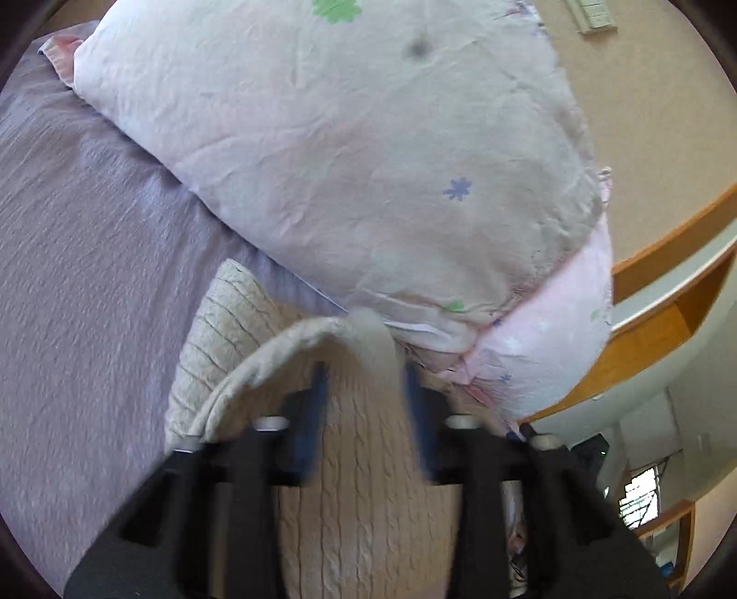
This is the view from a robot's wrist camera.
camera range to the spot at column 196, row 240 = 16.7 centimeters
the spot at column 481, row 430 ↔ the spot at column 577, row 284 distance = 40.3 centimeters
distance from the spot at column 279, row 480 to the spot at column 401, row 332 = 21.9 centimeters
the spot at column 554, row 282 distance from lens = 34.3 centimeters
sensor-to-spot at column 401, row 332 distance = 27.3 centimeters
distance from camera to the spot at column 439, row 422 = 7.9 centimeters
estimated depth of the spot at column 577, row 284 = 34.3 centimeters
the spot at column 481, row 430 camera depth = 7.2 centimeters
